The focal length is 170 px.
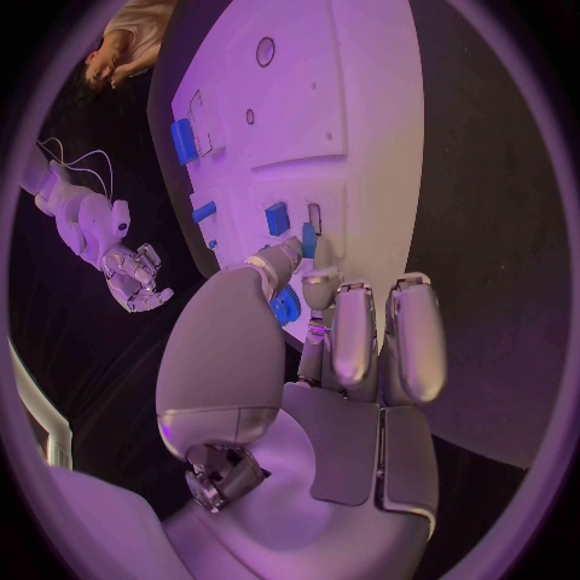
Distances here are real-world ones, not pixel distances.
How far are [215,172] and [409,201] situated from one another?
9.50 inches

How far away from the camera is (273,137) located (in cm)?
11.9

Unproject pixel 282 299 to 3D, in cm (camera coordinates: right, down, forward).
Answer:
(-1.6, 1.0, 22.6)

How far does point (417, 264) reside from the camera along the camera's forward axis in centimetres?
10.6

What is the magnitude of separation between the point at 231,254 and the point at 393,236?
25.1 centimetres

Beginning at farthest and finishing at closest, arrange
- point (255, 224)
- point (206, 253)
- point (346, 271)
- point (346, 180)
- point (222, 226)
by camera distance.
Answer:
point (206, 253)
point (222, 226)
point (255, 224)
point (346, 271)
point (346, 180)

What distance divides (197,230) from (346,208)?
0.41 meters

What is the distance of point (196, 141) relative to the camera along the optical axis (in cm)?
18.0

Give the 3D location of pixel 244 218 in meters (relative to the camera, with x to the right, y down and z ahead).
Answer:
(-0.068, -0.080, 0.216)

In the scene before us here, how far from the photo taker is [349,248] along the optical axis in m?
0.14

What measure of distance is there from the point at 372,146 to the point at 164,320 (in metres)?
1.14

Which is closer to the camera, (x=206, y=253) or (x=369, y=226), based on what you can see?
(x=369, y=226)

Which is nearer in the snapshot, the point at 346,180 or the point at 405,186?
the point at 405,186

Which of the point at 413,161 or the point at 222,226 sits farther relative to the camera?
the point at 222,226

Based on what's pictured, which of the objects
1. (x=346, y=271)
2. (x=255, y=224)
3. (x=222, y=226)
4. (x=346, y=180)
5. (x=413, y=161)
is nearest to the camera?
(x=413, y=161)

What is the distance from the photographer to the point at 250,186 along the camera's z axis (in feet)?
0.56

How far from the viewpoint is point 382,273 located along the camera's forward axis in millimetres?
130

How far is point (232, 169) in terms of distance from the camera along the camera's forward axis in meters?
0.18

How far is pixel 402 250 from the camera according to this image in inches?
4.29

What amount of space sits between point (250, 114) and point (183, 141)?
5.78 inches

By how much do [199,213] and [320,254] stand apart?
194 millimetres

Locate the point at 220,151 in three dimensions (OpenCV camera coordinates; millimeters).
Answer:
(-96, -146, 176)

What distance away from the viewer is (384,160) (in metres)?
0.09
